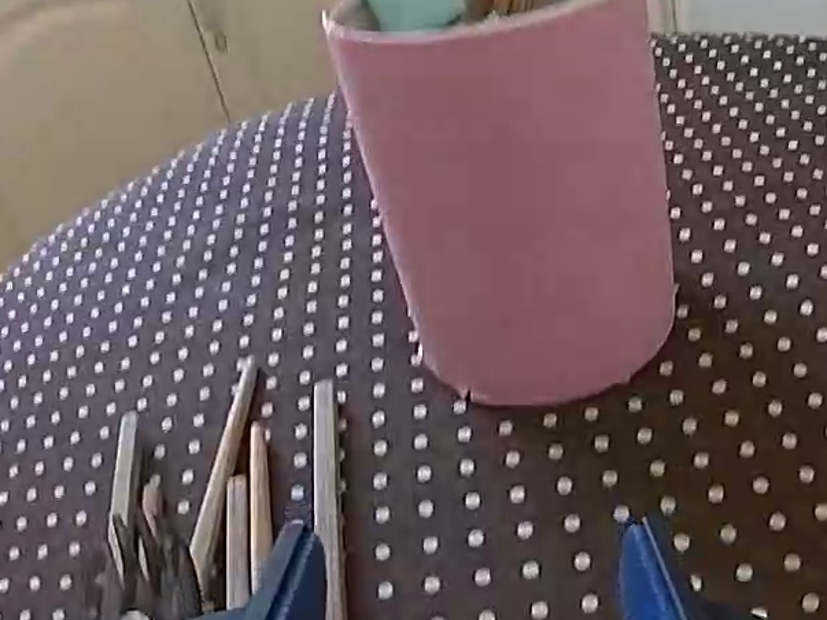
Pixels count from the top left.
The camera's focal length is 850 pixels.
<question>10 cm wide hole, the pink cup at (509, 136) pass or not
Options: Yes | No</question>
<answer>Yes</answer>
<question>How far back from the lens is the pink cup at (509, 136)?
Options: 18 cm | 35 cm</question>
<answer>18 cm</answer>
